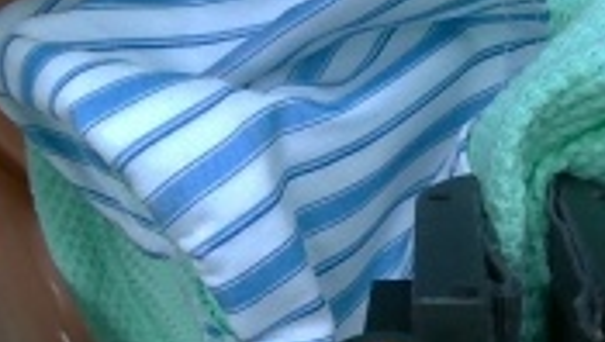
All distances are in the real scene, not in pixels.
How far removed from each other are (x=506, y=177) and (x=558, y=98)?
1.2 cm

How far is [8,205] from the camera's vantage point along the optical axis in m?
0.21

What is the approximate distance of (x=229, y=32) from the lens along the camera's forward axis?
100 millimetres

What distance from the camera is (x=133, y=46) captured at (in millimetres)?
101

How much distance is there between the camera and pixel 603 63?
0.09m

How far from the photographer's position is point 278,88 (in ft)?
0.34

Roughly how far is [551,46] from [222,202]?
1.92 inches

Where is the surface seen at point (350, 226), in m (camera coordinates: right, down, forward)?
(0.008, 0.008, 0.113)

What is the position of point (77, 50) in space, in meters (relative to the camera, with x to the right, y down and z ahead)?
(-0.027, -0.015, 0.101)

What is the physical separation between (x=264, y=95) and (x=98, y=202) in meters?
0.04

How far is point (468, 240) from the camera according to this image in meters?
0.09

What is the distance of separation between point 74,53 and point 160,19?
1.1cm

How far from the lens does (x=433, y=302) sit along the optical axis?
0.07 meters

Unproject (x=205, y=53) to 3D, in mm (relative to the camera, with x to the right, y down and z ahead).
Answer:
(-12, -15, 100)

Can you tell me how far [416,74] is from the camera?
109 mm

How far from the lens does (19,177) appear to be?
0.21m

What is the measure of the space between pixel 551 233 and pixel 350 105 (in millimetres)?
33

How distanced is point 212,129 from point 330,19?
0.066ft
